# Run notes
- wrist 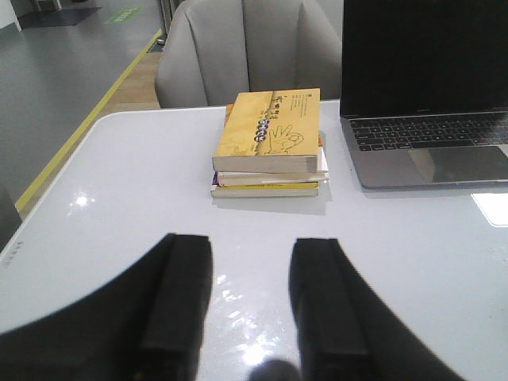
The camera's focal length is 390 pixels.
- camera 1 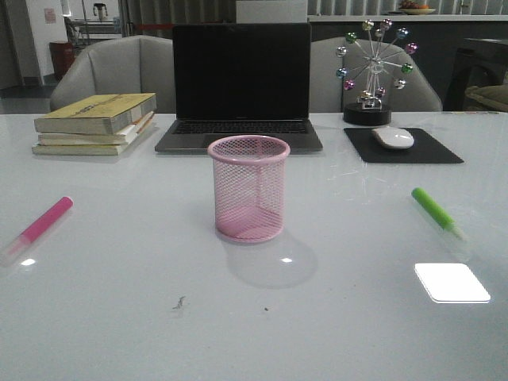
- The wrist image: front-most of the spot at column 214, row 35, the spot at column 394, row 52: spot at column 394, row 52
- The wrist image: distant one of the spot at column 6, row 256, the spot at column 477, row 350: spot at column 6, row 256
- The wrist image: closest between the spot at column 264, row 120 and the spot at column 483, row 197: spot at column 483, row 197
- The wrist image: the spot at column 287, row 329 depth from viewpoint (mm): 385
